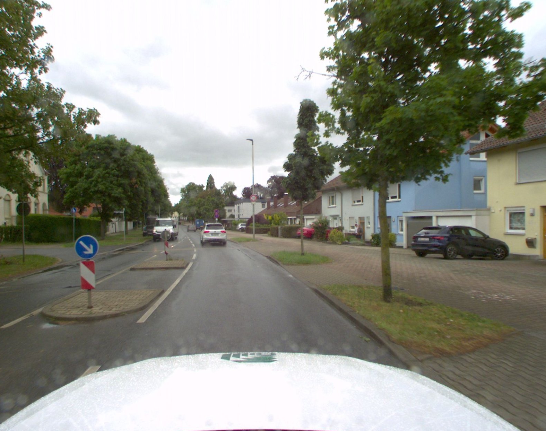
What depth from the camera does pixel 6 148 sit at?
38.3 feet

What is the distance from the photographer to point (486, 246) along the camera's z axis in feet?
49.5

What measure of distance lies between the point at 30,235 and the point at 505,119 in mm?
31068

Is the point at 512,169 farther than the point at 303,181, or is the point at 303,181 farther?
the point at 512,169

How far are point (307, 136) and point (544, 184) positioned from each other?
14.3 metres

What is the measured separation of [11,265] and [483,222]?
22.0 m

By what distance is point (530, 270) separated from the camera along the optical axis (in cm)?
1146

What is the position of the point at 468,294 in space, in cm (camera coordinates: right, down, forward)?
(437, 179, 800)

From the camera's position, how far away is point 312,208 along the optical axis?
46906 millimetres

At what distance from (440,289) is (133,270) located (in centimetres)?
933

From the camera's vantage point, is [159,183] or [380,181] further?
[159,183]

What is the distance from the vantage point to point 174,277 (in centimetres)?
986

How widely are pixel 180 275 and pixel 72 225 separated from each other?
27.6 meters

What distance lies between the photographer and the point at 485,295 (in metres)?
7.89

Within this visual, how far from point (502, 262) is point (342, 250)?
6597 millimetres

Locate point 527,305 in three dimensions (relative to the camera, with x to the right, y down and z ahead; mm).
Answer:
(4894, 1749, 6981)

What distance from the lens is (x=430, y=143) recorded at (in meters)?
6.14

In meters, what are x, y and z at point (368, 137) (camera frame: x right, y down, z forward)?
(1.69, -1.38, 6.33)

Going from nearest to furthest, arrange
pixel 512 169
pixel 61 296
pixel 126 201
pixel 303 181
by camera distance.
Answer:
pixel 61 296 → pixel 303 181 → pixel 512 169 → pixel 126 201

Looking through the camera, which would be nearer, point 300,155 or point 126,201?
point 300,155

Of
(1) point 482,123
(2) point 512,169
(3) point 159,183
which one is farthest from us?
(3) point 159,183

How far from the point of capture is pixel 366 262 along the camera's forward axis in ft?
43.4

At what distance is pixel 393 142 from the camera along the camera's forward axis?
610 cm
